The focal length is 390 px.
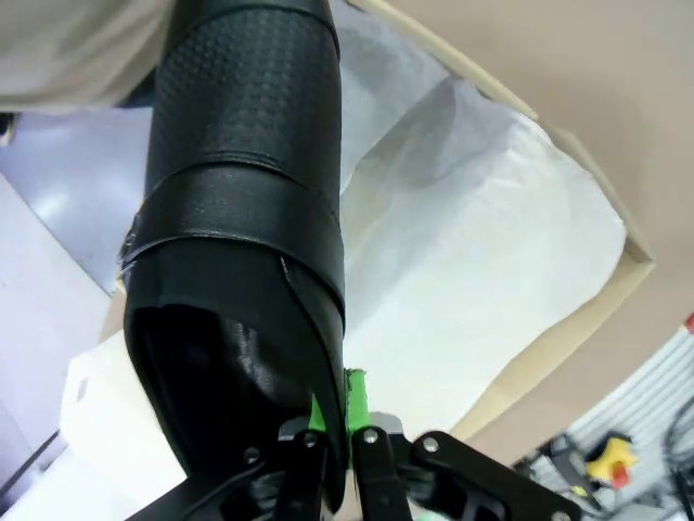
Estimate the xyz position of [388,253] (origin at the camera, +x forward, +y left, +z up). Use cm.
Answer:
(27.7, -3.0, 1.0)

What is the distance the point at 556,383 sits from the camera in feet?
1.375

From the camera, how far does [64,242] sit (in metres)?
1.802

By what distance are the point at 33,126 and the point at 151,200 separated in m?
2.315

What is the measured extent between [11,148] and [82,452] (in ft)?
7.177

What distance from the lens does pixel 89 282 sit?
1.836 metres

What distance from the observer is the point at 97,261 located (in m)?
1.782

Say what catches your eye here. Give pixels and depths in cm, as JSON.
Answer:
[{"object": "shoe", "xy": [244, 217], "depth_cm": 9.4}]

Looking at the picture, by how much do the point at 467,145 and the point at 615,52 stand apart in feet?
0.687

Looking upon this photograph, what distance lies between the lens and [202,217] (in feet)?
0.303

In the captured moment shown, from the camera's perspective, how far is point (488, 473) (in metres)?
0.085

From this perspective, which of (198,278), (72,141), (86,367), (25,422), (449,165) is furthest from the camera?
(25,422)

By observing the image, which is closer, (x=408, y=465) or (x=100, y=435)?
(x=408, y=465)

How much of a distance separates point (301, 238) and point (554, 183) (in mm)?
213

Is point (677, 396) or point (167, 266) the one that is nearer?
point (167, 266)

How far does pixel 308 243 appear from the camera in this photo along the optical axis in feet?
0.334

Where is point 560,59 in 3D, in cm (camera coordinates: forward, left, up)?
(29.1, -19.7, 19.2)

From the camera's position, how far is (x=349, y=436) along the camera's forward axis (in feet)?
0.347
